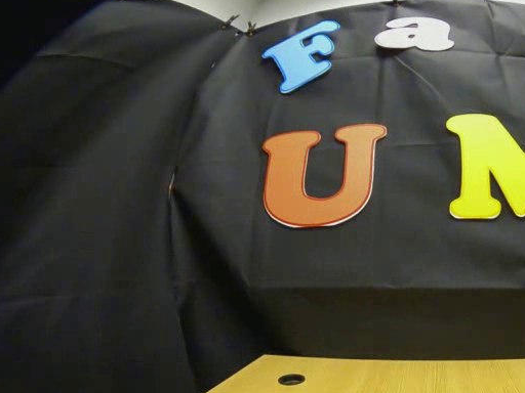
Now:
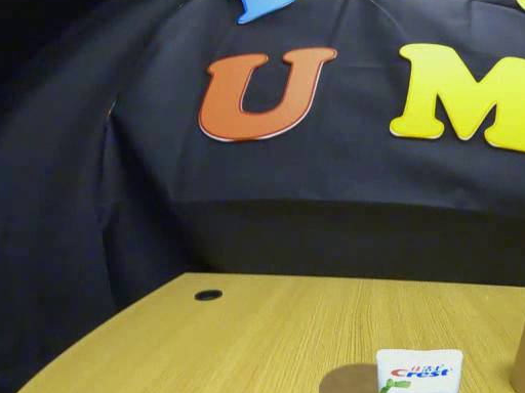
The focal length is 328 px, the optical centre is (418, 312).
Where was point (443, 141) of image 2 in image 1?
[502, 220]
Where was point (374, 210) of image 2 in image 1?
[444, 293]
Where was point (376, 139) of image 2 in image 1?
[439, 223]
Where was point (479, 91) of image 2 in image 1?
out of view
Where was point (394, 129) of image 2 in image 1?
[454, 211]
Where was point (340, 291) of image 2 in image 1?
[418, 372]
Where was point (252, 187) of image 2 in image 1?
[326, 274]
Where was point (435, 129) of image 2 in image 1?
[492, 208]
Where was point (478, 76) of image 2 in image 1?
[524, 145]
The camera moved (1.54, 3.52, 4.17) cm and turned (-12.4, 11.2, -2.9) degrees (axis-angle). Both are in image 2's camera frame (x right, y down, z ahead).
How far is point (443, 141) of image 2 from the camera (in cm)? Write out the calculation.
Match in image 1: (502, 220)
Lens distortion: too large to triangulate
Depth by eye ≈ 56.3 cm
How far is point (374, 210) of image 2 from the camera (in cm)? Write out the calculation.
Match in image 1: (444, 293)
Lens distortion: too large to triangulate
Depth by eye ≈ 59.6 cm
